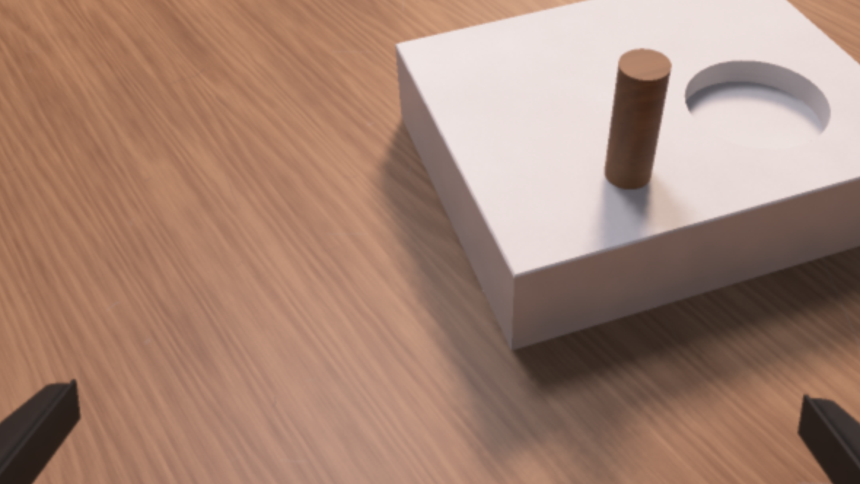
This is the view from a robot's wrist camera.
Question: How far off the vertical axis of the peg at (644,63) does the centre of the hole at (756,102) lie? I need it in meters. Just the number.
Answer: 0.05

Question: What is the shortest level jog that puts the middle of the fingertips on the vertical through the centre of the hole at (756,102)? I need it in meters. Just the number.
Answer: 0.15

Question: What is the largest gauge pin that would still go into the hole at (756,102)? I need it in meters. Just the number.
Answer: 0.04

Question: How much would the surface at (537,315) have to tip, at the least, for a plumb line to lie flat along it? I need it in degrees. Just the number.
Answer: 0

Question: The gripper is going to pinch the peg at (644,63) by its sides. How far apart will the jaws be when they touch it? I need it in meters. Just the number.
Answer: 0.01

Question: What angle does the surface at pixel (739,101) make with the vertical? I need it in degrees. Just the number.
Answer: 90

